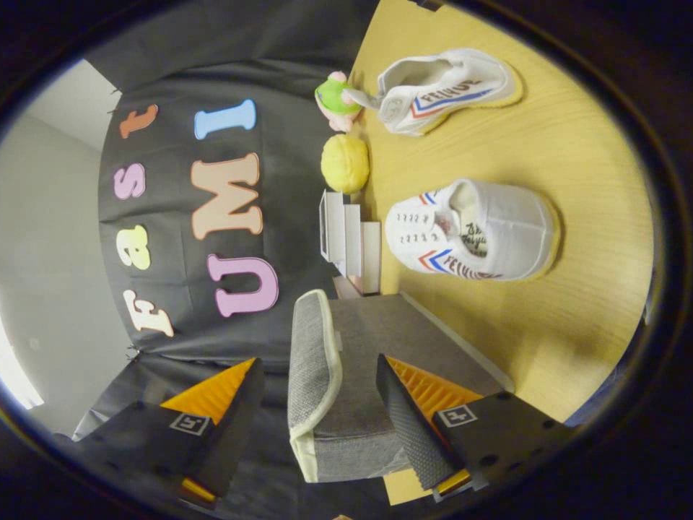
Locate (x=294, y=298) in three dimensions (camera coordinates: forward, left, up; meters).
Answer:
(1.022, 0.228, -0.197)

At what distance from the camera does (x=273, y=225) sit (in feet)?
3.061

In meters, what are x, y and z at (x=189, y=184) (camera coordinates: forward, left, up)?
(0.822, 0.672, 0.392)

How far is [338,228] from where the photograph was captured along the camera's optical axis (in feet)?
1.640

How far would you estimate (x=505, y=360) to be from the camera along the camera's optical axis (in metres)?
0.162

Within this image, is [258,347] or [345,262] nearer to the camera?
[345,262]

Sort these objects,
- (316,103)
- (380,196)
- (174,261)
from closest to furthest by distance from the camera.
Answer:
1. (380,196)
2. (316,103)
3. (174,261)

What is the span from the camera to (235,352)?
104.9cm

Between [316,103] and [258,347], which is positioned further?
[258,347]

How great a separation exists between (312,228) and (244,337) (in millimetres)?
704

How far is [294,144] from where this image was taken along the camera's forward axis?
832 millimetres

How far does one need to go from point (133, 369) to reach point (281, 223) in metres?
1.326

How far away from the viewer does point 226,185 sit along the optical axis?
852 millimetres

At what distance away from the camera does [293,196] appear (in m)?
0.907

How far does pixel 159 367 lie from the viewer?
88.4cm

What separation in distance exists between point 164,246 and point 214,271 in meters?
0.309

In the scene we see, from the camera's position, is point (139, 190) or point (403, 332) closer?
point (403, 332)

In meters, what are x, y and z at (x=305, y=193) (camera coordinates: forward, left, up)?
(0.910, 0.159, 0.307)

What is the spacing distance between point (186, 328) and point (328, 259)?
1.052 meters

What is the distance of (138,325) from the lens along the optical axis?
983mm

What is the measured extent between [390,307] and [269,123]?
930 mm

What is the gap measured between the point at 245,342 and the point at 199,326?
0.905ft

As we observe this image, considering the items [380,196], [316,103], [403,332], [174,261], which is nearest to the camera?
[403,332]
